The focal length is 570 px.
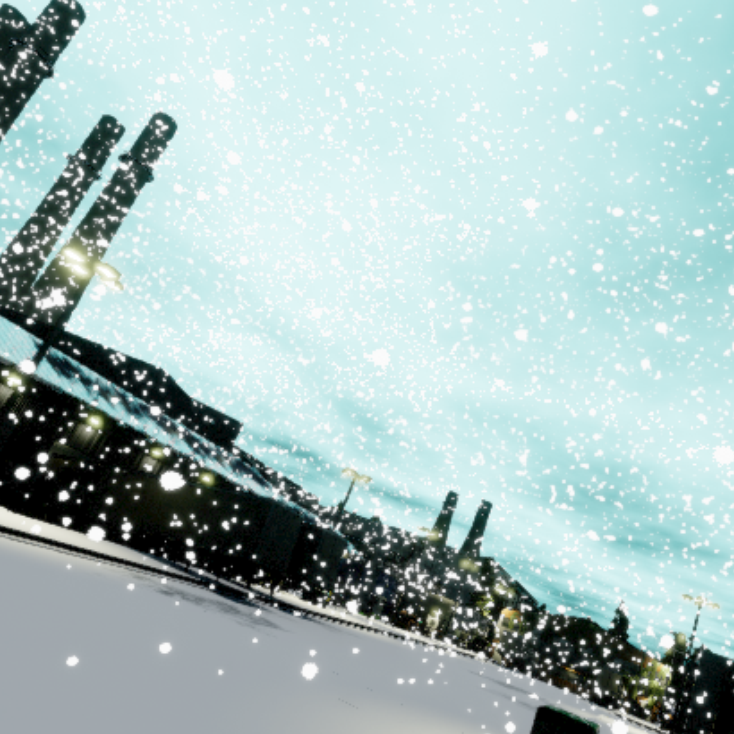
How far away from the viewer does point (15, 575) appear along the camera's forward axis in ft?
40.8

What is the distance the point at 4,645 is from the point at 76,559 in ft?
40.4

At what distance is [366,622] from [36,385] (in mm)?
27523

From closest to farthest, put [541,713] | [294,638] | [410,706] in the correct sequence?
1. [541,713]
2. [410,706]
3. [294,638]

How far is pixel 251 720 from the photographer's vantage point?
789 centimetres

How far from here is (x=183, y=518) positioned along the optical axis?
1066 inches

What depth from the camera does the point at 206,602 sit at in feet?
65.8

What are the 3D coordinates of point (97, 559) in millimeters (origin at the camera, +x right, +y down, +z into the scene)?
(-9241, 6855, 20149)

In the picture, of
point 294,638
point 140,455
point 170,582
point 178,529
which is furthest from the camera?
point 140,455

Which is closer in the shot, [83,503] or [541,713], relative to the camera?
[541,713]

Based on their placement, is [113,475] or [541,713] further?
[113,475]

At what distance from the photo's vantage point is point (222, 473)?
36.4 metres

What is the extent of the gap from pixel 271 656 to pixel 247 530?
459 inches

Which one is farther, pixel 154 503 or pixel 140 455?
pixel 140 455

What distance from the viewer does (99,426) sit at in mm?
35667

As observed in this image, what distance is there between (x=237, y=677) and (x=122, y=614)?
352 cm

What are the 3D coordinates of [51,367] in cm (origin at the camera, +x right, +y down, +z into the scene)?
(-1480, 40, 2911)

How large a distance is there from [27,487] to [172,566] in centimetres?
1143

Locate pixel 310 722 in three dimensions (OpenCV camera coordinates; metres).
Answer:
(-0.93, 5.95, 8.93)

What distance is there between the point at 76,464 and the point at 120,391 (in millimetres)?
5423

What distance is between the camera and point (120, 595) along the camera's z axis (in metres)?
14.8

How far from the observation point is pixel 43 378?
87.5 feet

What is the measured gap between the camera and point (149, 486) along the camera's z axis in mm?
29018
